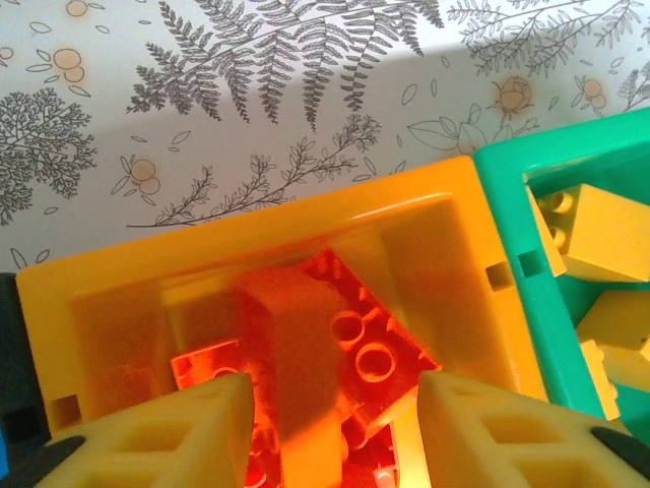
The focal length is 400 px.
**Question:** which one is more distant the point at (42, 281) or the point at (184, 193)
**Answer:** The point at (184, 193).

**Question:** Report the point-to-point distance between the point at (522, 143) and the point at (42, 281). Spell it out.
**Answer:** One hundred twenty-eight millimetres.

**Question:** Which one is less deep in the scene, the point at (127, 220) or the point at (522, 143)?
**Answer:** The point at (522, 143).

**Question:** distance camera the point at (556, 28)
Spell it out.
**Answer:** Two hundred seven millimetres.

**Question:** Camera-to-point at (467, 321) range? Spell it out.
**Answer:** One hundred twenty millimetres.

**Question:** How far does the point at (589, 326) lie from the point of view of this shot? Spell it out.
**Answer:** One hundred eighty-one millimetres.

